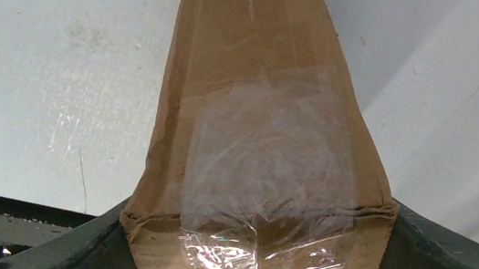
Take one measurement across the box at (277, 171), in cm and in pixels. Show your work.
Actual span: about 7.1 cm
Opposite edges: (144, 173), (383, 171)
Apparent span = sqrt((383 - 144)^2 + (173 - 171)^2) = 239 px
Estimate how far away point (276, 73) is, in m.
0.152
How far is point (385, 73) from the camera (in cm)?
28.8
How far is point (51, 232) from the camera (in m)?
0.345
